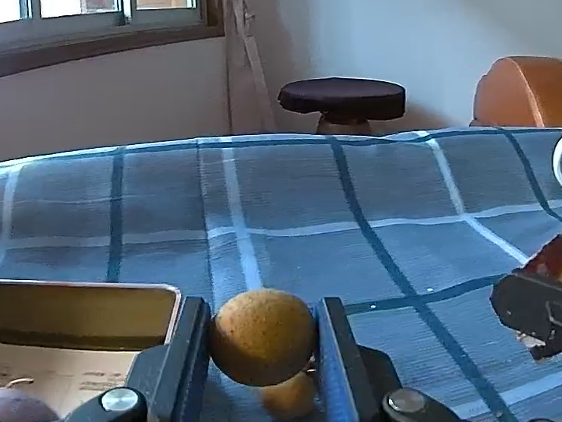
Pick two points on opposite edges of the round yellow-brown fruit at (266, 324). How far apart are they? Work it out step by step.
True span ≈ 2.5 cm
Edges: (251, 386), (275, 290)
Apparent span = sqrt((275 - 251)^2 + (386 - 290)^2) = 99 px
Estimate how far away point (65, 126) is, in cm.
147.2
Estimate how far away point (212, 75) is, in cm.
239.7
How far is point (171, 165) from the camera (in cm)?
42.6
